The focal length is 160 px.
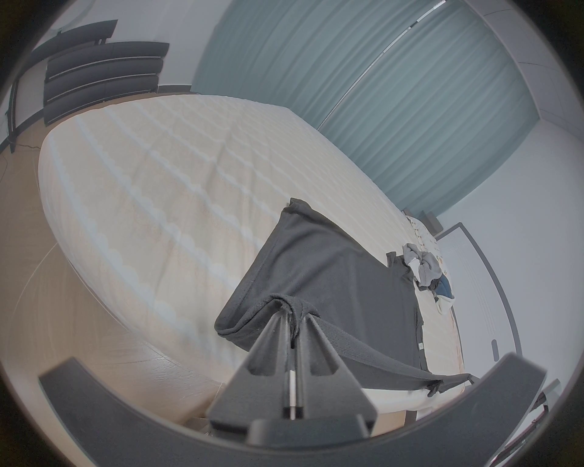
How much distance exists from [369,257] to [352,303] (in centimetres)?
17.6

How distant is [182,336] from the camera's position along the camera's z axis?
12.7 centimetres

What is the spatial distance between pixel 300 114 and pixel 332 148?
0.70 meters

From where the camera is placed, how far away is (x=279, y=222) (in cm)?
29.2

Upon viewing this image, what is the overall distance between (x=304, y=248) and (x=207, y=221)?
0.556 ft

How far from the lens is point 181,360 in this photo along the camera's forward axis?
11.9cm

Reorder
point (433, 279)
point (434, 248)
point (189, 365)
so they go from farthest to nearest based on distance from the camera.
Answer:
point (434, 248) → point (433, 279) → point (189, 365)

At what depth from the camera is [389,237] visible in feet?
2.11

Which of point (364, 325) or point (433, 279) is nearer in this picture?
point (364, 325)

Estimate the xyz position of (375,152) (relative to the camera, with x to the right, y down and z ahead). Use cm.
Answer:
(83.3, -80.5, 134.6)

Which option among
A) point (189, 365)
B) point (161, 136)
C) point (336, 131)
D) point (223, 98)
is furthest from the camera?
point (336, 131)

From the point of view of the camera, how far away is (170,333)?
0.401 ft

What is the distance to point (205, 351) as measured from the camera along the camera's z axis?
5.17 inches

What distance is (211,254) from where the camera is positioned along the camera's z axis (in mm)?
189

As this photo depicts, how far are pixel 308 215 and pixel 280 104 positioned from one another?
1624mm

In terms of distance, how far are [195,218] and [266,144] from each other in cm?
36.2

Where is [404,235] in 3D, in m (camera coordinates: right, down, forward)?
(0.717, 0.012, 0.869)

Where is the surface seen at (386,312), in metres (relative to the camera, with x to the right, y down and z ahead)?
(0.227, 0.189, 0.319)

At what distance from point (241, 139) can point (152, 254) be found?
37.4 centimetres

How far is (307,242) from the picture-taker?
300 millimetres

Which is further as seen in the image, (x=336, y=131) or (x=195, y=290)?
(x=336, y=131)

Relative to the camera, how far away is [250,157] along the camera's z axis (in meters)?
0.36

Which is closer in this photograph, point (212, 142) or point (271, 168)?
point (212, 142)
